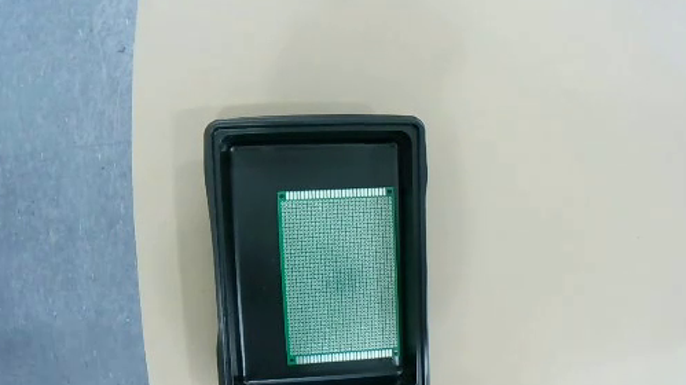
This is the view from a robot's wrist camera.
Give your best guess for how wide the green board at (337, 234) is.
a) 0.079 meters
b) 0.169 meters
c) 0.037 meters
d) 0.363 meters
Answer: a
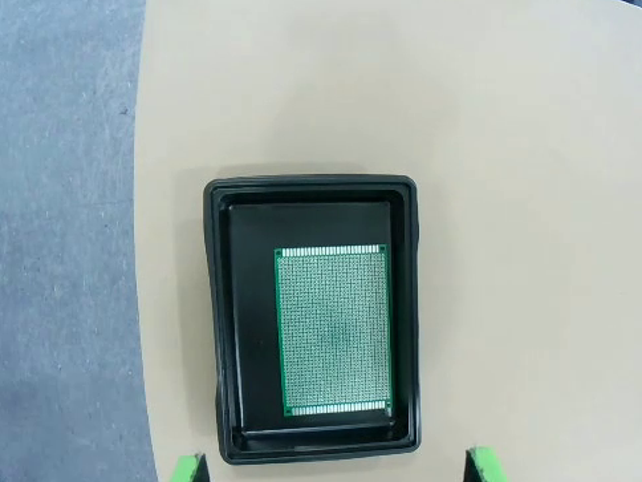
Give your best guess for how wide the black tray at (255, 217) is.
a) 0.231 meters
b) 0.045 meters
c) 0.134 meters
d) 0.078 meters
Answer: c
